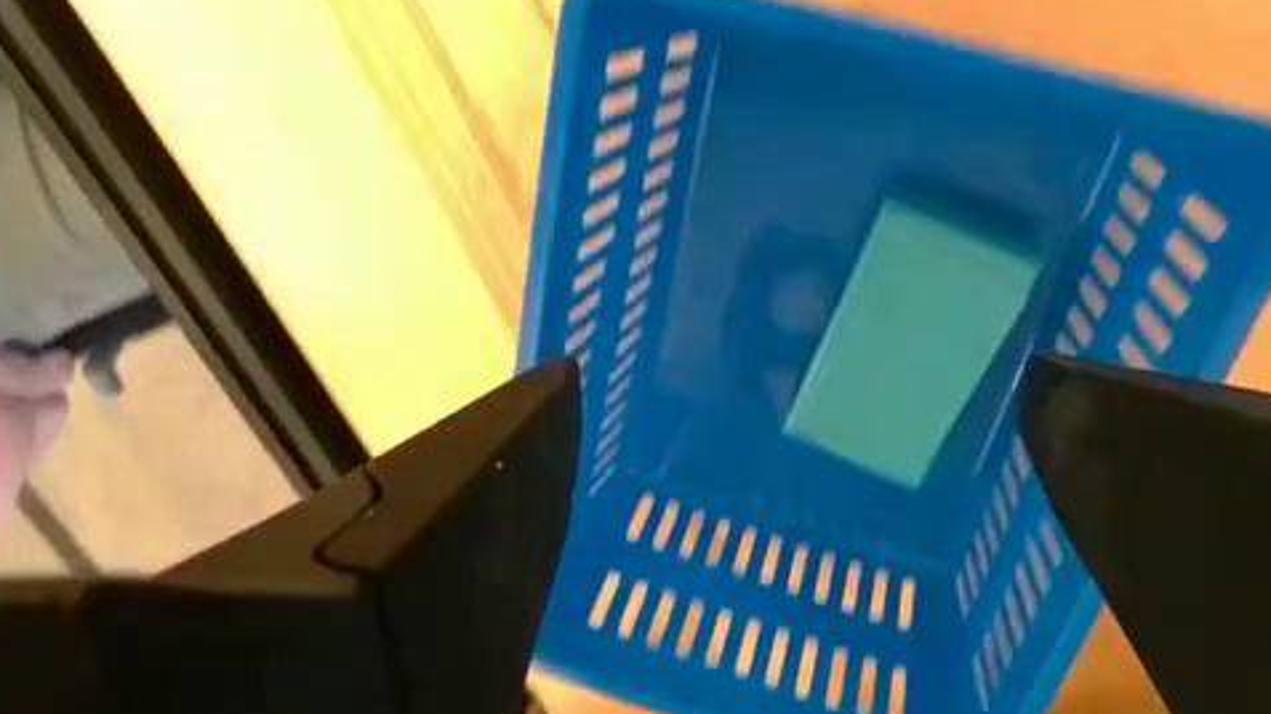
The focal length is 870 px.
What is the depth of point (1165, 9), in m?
0.166
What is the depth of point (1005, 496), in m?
0.196
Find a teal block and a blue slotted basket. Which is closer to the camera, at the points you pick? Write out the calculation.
Teal block: at (909, 339), depth ≈ 18.2 cm
Blue slotted basket: at (659, 310), depth ≈ 21.0 cm
Comparison: 18.2 < 21.0
Closer to the camera: teal block
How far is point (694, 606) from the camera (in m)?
0.207
